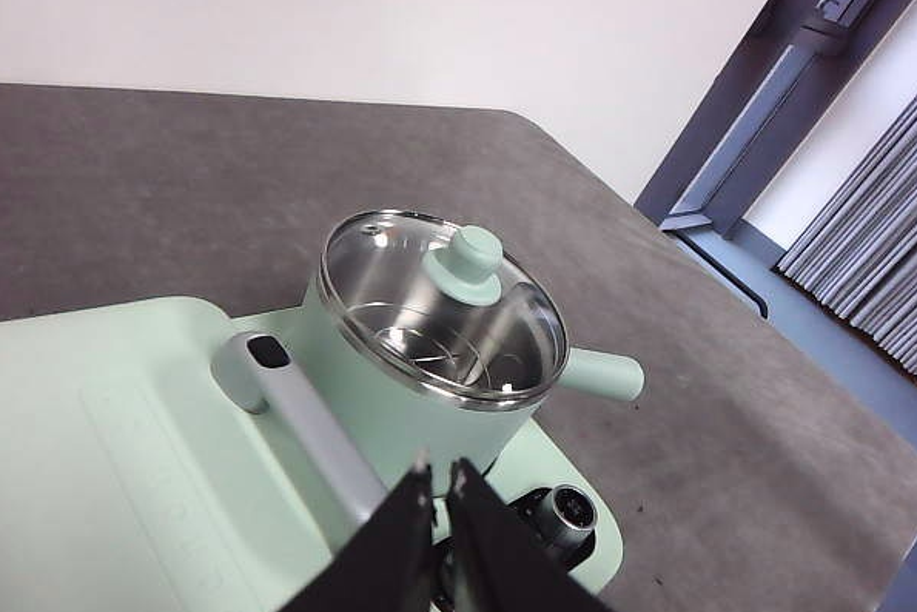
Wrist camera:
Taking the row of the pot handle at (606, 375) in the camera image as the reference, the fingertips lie below it.
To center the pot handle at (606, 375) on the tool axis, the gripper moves 110 millimetres to the right and 132 millimetres down.
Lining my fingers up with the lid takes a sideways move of 9 millimetres to the left.
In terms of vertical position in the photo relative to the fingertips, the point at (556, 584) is further down.
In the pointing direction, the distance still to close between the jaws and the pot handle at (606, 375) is 322 millimetres.
